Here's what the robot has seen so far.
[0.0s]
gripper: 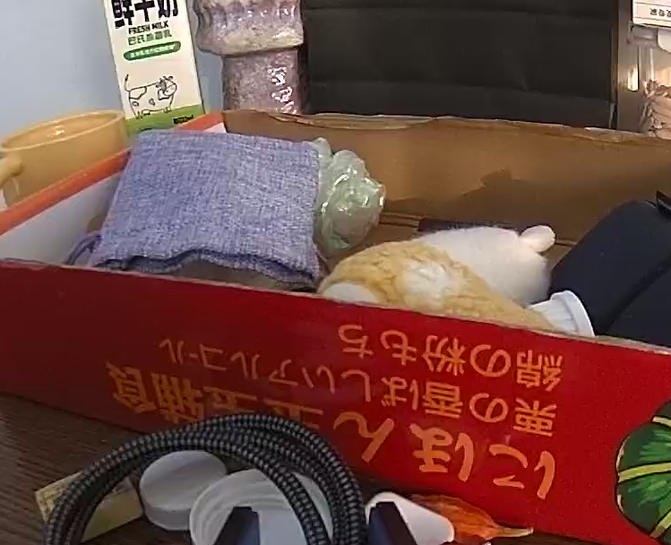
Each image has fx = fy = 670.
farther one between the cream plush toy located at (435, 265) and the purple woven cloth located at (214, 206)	the purple woven cloth
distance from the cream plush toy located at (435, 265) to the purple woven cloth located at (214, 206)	0.10 m
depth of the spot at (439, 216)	0.40 m
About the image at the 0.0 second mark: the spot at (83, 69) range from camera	0.83 m
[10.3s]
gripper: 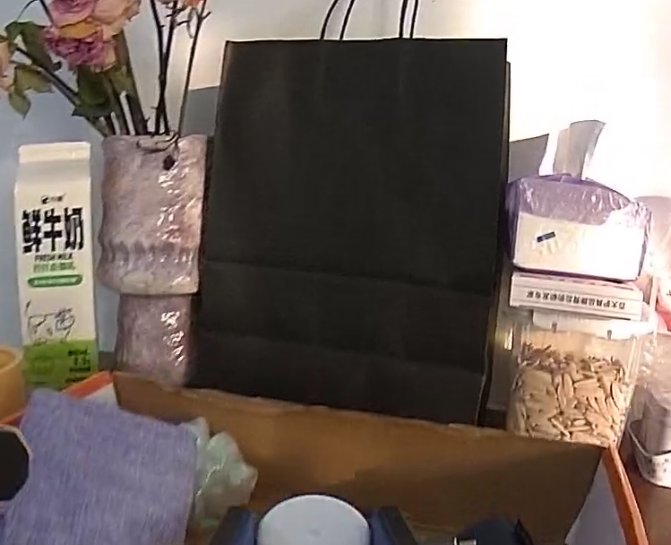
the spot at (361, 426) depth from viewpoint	0.39 m
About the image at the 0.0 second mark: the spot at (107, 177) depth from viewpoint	0.33 m
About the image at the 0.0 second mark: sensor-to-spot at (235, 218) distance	0.26 m
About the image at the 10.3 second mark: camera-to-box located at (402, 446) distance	0.39 m
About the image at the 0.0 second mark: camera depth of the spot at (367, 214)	0.37 m
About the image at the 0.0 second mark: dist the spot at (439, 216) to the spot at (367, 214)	0.05 m
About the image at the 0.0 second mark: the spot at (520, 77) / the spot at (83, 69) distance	0.60 m
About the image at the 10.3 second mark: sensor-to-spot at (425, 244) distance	0.53 m
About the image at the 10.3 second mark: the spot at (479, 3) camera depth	0.60 m
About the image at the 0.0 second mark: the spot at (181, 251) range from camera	0.24 m
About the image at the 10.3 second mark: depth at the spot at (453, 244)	0.52 m
